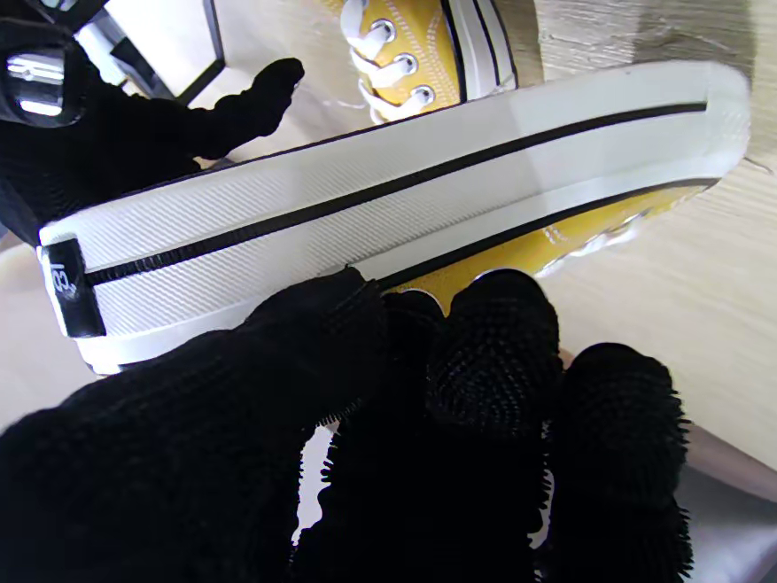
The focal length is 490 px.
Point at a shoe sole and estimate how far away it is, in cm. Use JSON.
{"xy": [487, 153], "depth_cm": 13.1}
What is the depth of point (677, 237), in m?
0.253
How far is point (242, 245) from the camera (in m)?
0.120
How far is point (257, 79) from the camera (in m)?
0.206
